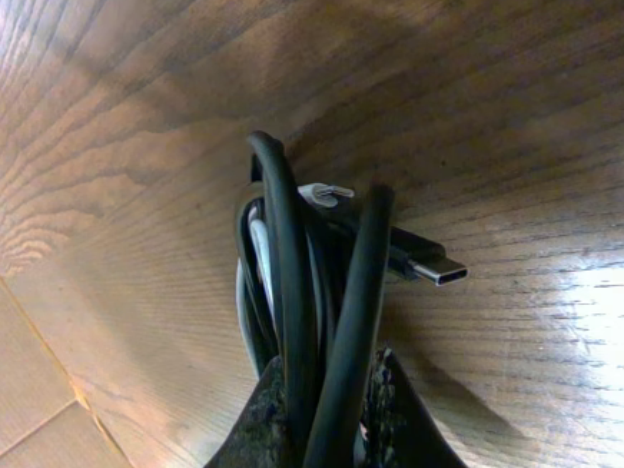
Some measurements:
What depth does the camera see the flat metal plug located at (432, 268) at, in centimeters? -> I'd estimate 10.8 cm.
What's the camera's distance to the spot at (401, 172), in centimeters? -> I'd say 10.9 cm.
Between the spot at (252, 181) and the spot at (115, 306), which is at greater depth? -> Probably the spot at (115, 306).
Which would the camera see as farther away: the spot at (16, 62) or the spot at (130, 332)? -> The spot at (130, 332), I'd say.
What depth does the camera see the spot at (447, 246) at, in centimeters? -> The spot at (447, 246) sits about 11.1 cm away.
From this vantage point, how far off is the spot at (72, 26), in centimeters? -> The camera is 18.3 cm from the spot at (72, 26).
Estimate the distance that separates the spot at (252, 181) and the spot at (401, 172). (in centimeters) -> It comes to 5.6 cm.
